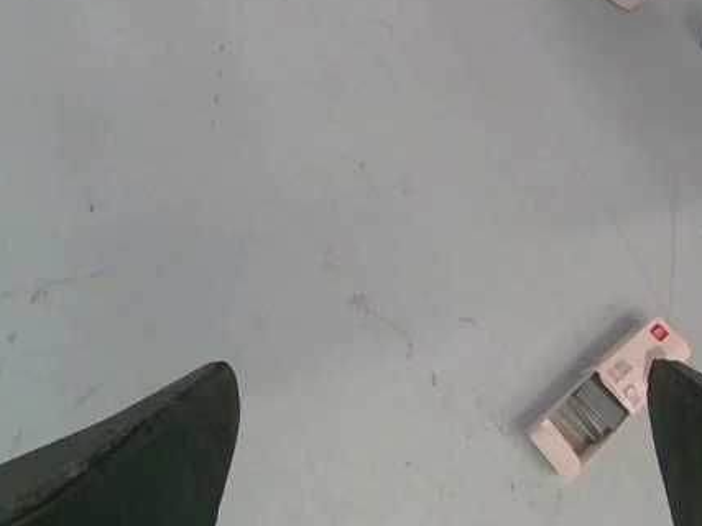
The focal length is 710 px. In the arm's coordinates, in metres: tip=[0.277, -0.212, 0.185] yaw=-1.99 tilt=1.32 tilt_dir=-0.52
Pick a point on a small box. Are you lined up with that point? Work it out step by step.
Small box: pixel (607, 396)
Where the gripper would land if lowered straight down: (297, 495)
Gap right in the image ≈ 0.149 m
Gap up in the image ≈ 0.052 m
Image right, in the arm's axes = (cos(yaw), sin(yaw)) = (cos(-1.99), sin(-1.99)) = (-0.407, -0.913)
Image up, in the arm's axes = (-sin(yaw), cos(yaw)) = (0.913, -0.407)
Move = gap right · image right + gap up · image up = 0.149 · (-0.407, -0.913) + 0.052 · (0.913, -0.407) = (-0.013, -0.157) m
New position = tip + move = (0.277, -0.212) + (-0.013, -0.157) = (0.264, -0.369) m
Distance to move = √((-0.013)² + (-0.157)²) = 0.158 m
Lined up (within 0.02 m)? 0.158 ≥ 0.02, so no
